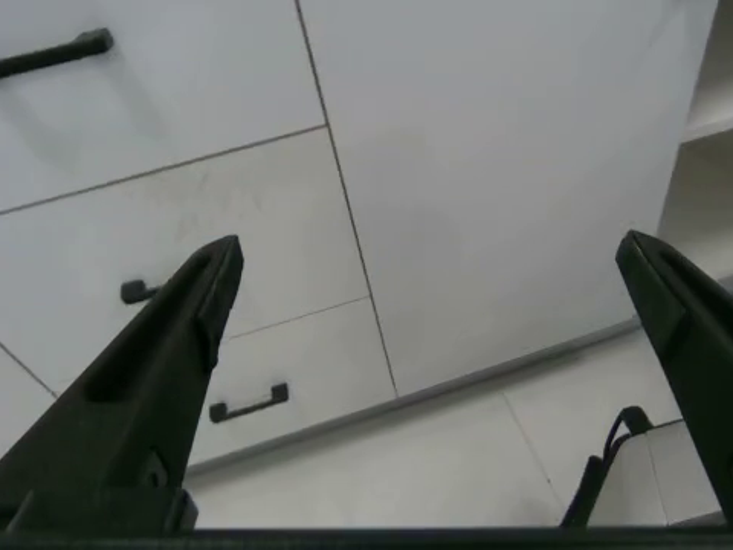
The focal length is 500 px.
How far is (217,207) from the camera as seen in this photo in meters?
0.476

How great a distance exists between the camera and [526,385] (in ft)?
2.658

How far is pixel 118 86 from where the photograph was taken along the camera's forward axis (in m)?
0.398

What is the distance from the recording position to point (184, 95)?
410mm

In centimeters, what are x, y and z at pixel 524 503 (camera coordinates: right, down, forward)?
(22.5, 32.5, 68.9)

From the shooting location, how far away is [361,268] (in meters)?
0.559

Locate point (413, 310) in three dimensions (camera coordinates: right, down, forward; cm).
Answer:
(5.9, 4.5, 62.1)

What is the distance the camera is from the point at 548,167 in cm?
53.4

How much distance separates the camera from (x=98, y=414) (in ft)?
0.252

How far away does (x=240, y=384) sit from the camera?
0.625 metres

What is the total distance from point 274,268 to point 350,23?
0.248 m

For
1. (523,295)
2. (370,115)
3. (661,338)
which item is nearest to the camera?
(661,338)

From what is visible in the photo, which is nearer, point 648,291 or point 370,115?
point 648,291

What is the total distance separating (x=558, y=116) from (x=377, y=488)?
567 mm

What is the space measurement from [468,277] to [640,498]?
29.5 cm

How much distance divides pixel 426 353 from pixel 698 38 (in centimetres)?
47.1

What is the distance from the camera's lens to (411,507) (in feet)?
2.338

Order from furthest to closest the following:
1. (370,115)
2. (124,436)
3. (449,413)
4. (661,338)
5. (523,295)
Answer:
(449,413)
(523,295)
(370,115)
(661,338)
(124,436)

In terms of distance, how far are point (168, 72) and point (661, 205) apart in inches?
22.72

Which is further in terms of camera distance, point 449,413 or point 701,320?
point 449,413

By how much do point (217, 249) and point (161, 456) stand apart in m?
0.052

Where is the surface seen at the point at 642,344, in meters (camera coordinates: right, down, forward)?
(0.470, 0.118, 0.818)

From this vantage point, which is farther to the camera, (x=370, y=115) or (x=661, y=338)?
(x=370, y=115)
